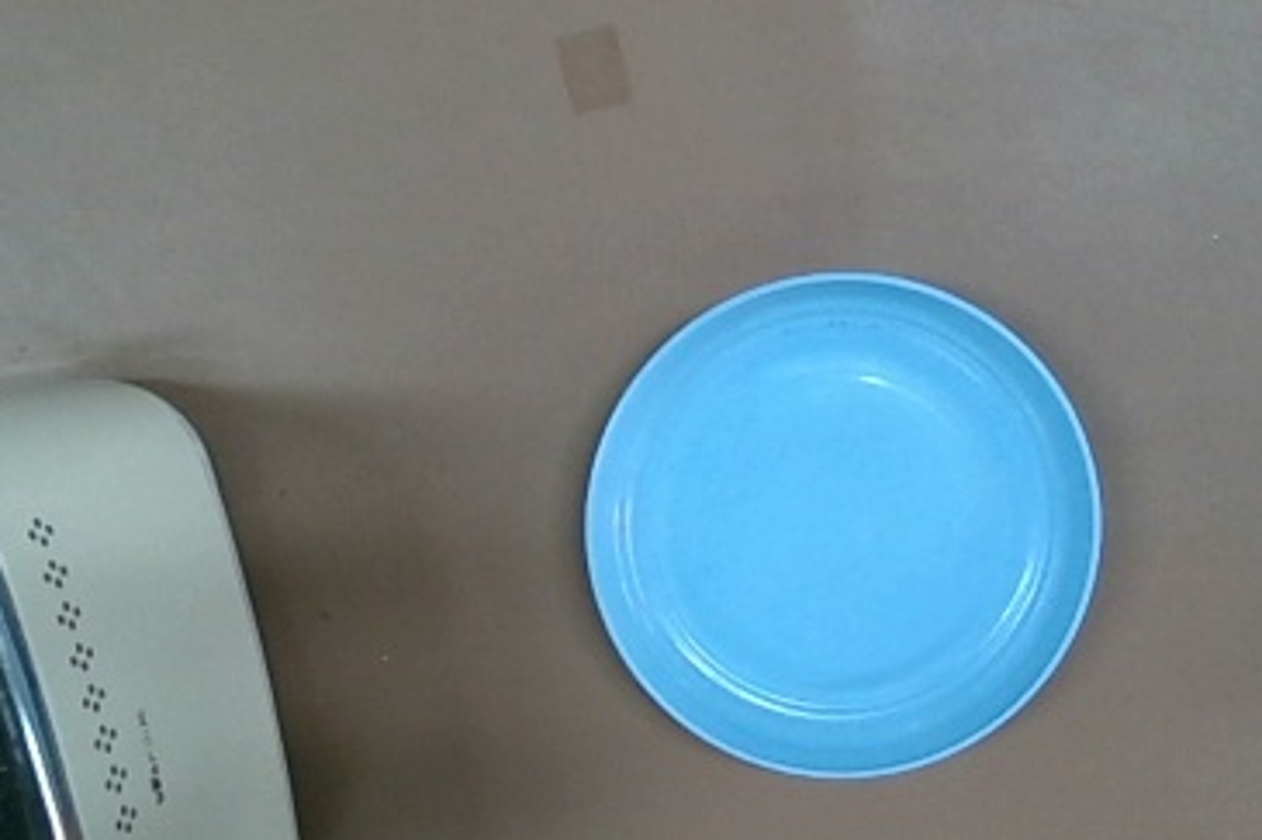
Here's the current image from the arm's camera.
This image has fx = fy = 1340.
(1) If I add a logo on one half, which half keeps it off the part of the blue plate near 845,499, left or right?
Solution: Left
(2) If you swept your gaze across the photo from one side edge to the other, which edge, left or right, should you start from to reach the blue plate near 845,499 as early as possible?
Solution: Right
